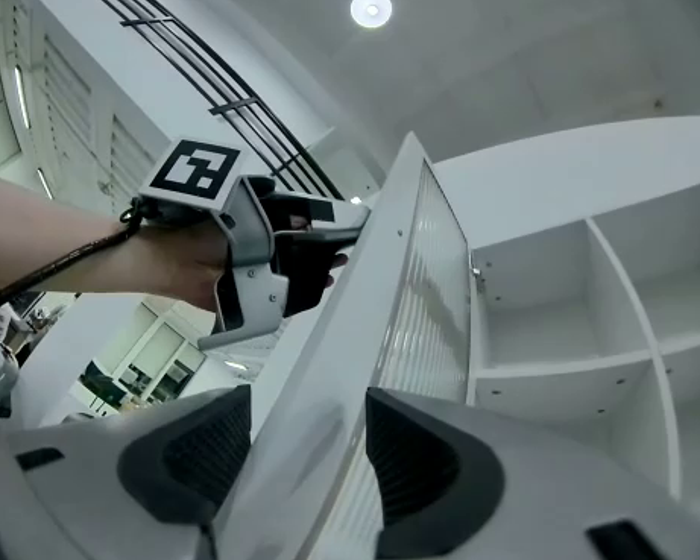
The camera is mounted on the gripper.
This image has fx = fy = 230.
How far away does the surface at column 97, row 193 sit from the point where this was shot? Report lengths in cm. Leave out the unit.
194
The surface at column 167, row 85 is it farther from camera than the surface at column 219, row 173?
Yes
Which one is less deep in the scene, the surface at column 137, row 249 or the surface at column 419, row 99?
surface at column 137, row 249
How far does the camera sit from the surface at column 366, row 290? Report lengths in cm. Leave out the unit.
16
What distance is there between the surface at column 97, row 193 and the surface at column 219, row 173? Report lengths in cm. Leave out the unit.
407
